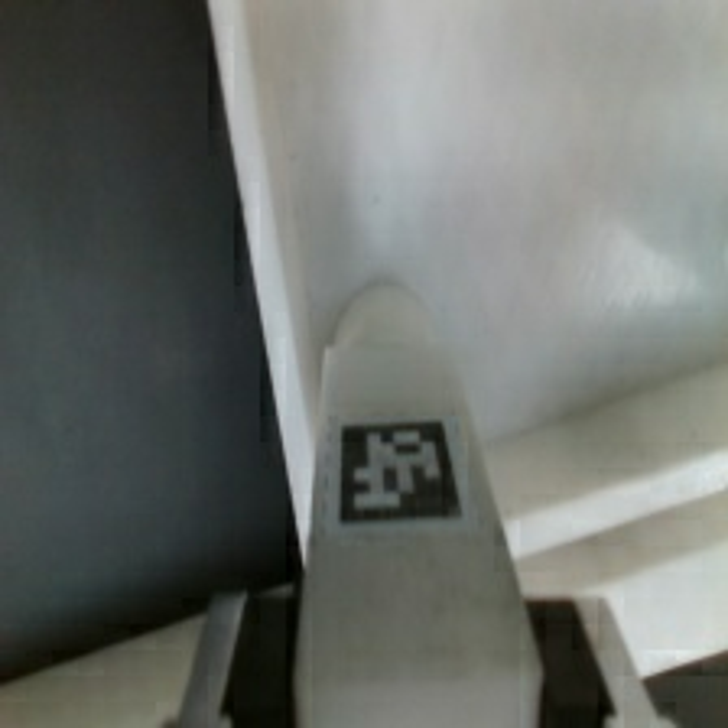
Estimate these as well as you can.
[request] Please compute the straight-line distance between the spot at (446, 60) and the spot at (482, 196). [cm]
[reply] 2.2cm.
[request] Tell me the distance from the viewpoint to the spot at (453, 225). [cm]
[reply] 13.9cm.
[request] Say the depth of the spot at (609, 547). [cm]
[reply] 14.2cm.
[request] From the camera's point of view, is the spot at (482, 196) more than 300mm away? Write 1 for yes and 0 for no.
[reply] 0
